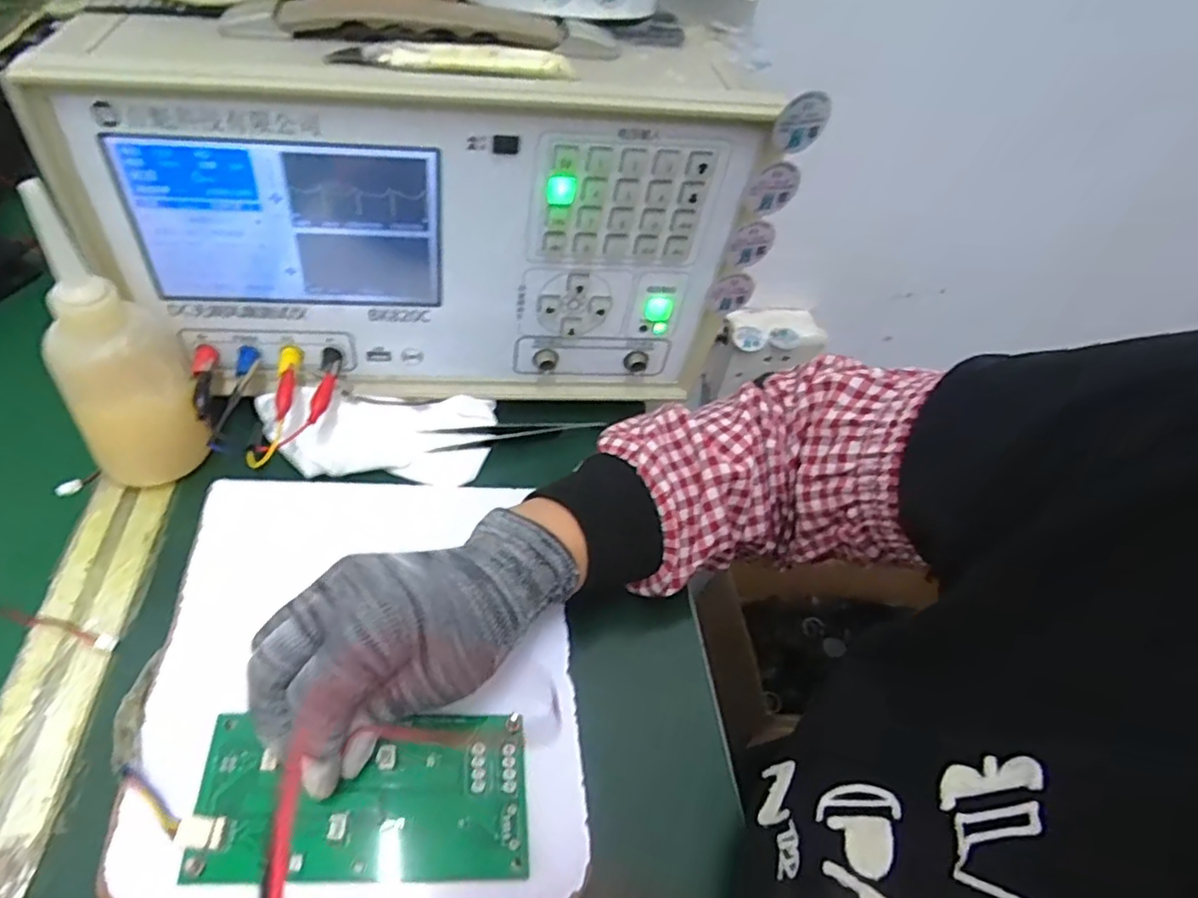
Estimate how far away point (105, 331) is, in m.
0.309
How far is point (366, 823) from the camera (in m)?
0.268
